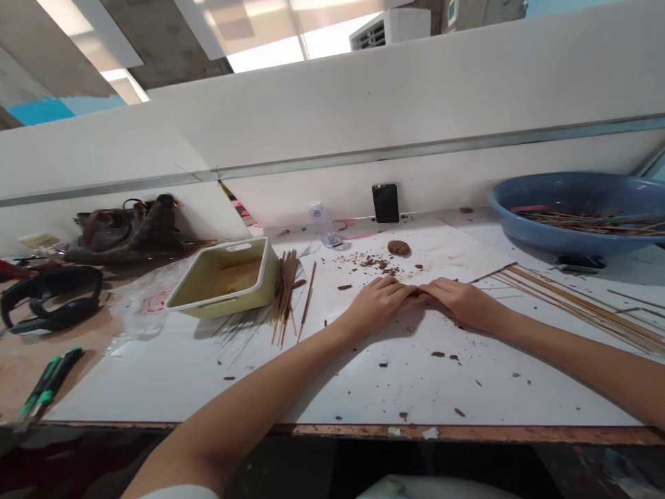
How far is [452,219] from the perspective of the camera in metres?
0.641

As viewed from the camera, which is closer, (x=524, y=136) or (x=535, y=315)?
(x=535, y=315)

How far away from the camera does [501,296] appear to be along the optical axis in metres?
0.382

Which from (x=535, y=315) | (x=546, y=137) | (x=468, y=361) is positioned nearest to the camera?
(x=468, y=361)

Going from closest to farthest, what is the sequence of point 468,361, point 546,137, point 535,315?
1. point 468,361
2. point 535,315
3. point 546,137

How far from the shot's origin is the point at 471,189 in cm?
63.6

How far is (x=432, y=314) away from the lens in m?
0.388

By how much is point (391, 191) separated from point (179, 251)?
80.8cm

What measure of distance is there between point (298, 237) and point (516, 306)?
2.180ft

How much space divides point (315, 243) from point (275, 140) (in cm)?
39.0

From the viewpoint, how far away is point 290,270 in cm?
61.4

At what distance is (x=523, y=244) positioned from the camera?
48.4cm

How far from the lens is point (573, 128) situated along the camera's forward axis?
41.6cm

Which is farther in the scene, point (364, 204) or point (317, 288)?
point (364, 204)

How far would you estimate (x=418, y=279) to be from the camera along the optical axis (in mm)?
461

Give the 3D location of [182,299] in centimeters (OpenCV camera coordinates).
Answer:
(-36.0, 16.3, 58.9)

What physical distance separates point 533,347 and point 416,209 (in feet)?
1.946

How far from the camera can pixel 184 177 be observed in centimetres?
70.6

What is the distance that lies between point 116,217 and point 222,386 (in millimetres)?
914

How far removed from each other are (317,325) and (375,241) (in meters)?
0.346

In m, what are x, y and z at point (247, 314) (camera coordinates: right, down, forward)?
(-0.186, 0.195, 0.522)

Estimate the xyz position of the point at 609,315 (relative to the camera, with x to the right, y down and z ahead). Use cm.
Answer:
(48.4, 15.3, 30.5)
